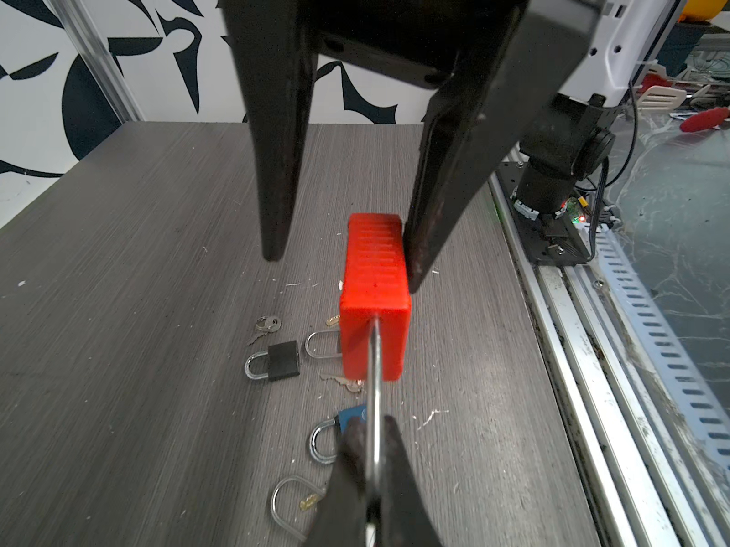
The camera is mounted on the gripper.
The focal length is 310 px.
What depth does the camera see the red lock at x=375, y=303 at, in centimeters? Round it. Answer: 9 cm
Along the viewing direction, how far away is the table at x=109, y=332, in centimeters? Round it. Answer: 34 cm
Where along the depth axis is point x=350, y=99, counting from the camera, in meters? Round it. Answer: 0.64 m
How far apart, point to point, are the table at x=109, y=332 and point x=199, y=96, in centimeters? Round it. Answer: 53 cm
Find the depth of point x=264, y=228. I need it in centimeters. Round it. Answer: 9 cm
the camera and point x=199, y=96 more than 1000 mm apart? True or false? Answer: false
